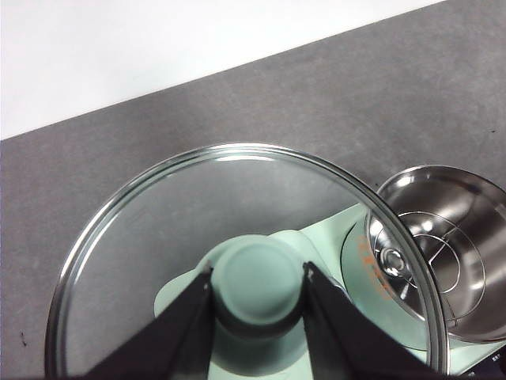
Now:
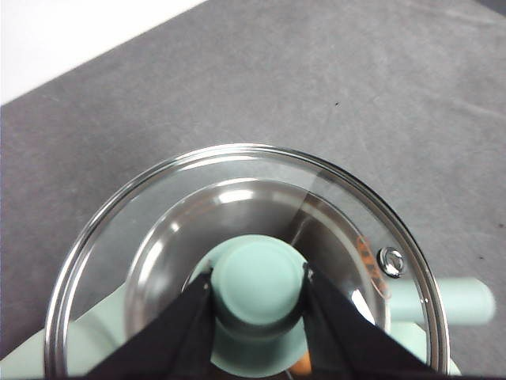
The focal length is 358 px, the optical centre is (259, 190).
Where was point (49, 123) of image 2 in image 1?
[258, 93]
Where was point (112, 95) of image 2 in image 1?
[306, 81]
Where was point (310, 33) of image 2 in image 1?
[478, 65]
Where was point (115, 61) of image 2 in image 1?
[311, 54]
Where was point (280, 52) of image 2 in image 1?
[448, 75]
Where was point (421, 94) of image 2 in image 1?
out of view
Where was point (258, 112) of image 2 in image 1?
[423, 122]
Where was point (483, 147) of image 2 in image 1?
out of view
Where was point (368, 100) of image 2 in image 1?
out of view
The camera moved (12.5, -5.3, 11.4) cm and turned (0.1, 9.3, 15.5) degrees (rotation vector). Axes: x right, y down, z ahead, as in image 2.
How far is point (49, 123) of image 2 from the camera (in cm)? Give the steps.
Same point in image 1: (258, 93)
Lens distortion: small
With the camera's turn undone = (258, 93) rotated by (-0.1, -9.3, -15.5) degrees = (174, 104)
Parallax in x = 174 - 49 = 125 px
Pixels from centre = 174 - 259 = -85 px
Depth = (focal length × move right - pixels from centre × move ahead) / parallax = (358 × 12.5 - (-85) × 11.4) / 125 = (4475 - (-969)) / 125 = 5444 / 125 = 43.6 cm
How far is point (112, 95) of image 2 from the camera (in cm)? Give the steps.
Same point in image 1: (306, 81)
Lens distortion: small
With the camera's turn undone = (306, 81) rotated by (-0.1, -9.3, -15.5) degrees = (218, 81)
Parallax in x = 218 - 112 = 106 px
Pixels from centre = 218 - 259 = -41 px
Depth = (focal length × move right - pixels from centre × move ahead) / parallax = (358 × 12.5 - (-41) × 11.4) / 106 = (4475 - (-467.4)) / 106 = 4942.4 / 106 = 46.6 cm
